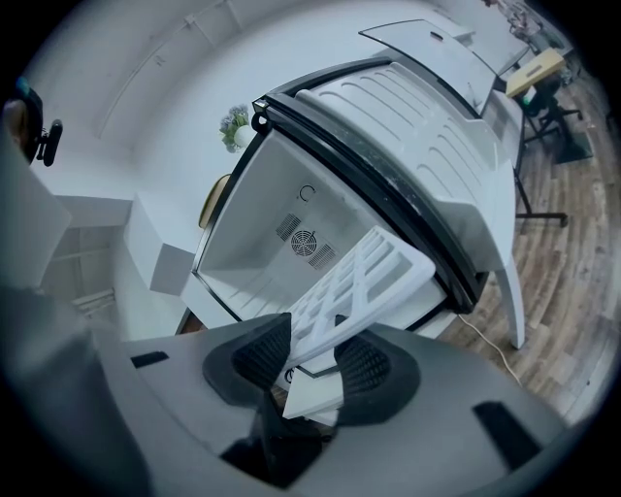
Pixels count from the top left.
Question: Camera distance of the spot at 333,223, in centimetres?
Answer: It's 40.7 cm away.

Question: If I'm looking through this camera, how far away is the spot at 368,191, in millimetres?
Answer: About 156 mm from the camera.

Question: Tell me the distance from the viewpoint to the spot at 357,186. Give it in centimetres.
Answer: 17.9 cm or so.

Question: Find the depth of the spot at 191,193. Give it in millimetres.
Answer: Approximately 655 mm.

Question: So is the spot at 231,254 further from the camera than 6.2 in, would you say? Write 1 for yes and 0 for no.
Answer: 1

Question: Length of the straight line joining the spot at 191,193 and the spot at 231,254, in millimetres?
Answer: I'd say 605 mm.

